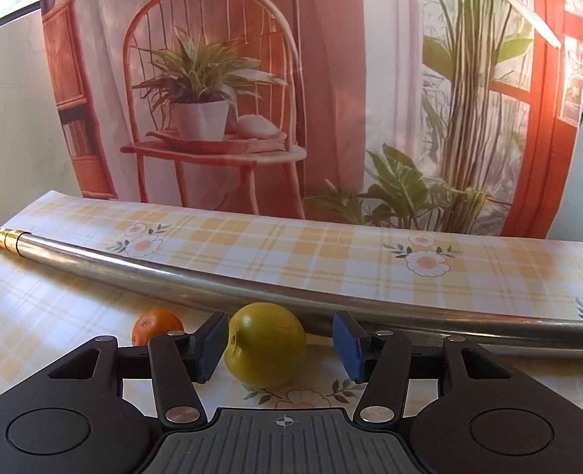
The z-distance from the camera to the smooth green apple @ (x=265, y=345) is 15.9 centimeters.
The image puts the metal pole @ (x=382, y=314) at a depth of 18.7 centimeters.
The extra depth of the spot at pixel (x=164, y=52) over the spot at pixel (x=256, y=384) is 38.9 centimeters.
Looking at the spot at pixel (x=342, y=236) and the spot at pixel (x=232, y=406), the one further back is the spot at pixel (x=342, y=236).
